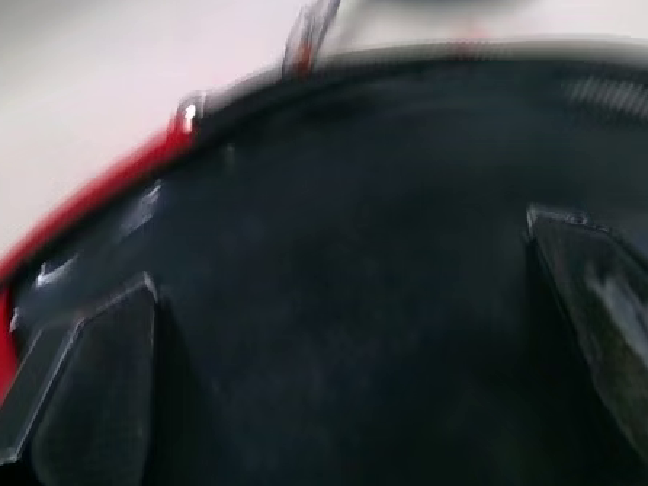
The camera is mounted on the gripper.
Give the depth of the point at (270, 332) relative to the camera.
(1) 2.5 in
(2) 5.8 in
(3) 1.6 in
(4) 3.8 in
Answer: (4) 3.8 in
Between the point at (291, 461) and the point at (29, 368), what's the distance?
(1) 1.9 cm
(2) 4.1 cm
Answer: (2) 4.1 cm
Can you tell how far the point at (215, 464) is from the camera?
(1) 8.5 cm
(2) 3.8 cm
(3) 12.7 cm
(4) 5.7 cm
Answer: (1) 8.5 cm
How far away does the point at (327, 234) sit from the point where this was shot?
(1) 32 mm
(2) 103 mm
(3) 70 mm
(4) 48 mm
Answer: (2) 103 mm
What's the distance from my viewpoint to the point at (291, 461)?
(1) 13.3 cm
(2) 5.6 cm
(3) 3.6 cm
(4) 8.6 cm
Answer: (4) 8.6 cm
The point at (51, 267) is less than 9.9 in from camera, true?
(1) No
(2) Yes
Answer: (2) Yes
